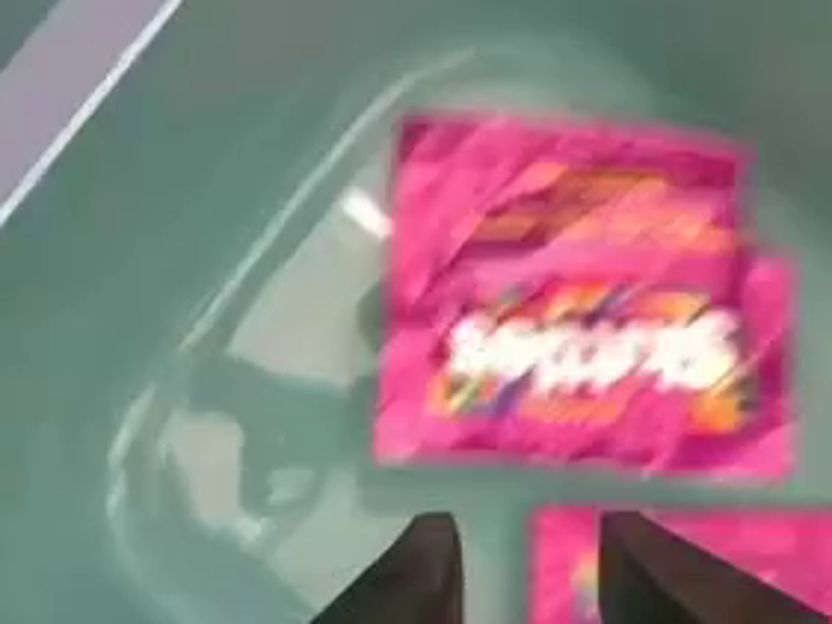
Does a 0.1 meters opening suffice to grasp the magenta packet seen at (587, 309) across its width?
yes
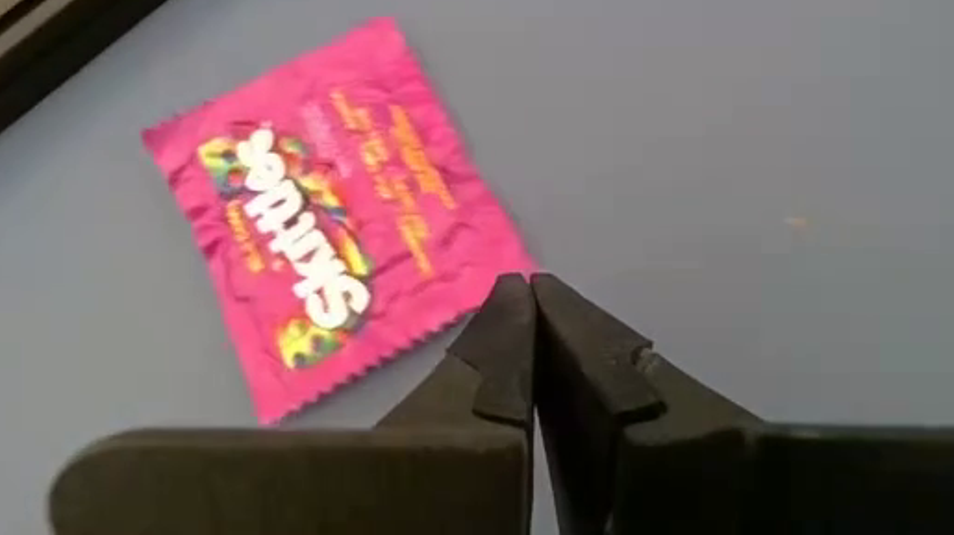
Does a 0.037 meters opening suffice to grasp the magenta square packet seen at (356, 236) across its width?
no
